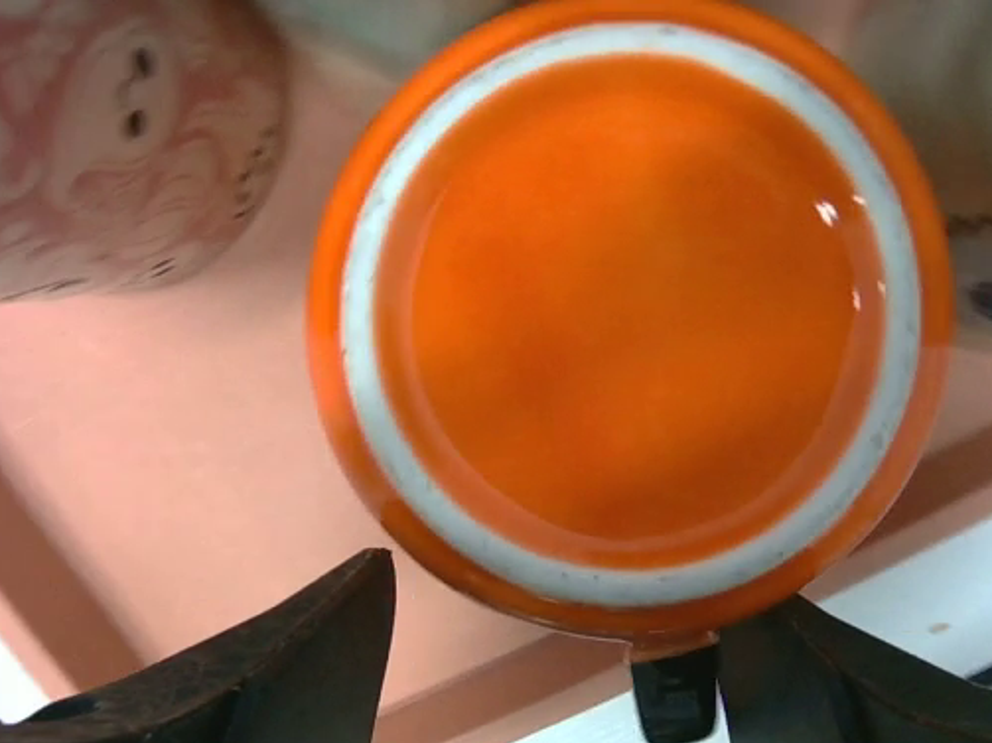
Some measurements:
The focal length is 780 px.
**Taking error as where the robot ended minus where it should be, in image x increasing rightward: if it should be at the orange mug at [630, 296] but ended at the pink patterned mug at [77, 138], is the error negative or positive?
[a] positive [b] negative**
[b]

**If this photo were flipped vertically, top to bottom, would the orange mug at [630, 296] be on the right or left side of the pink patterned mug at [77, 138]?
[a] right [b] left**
[a]

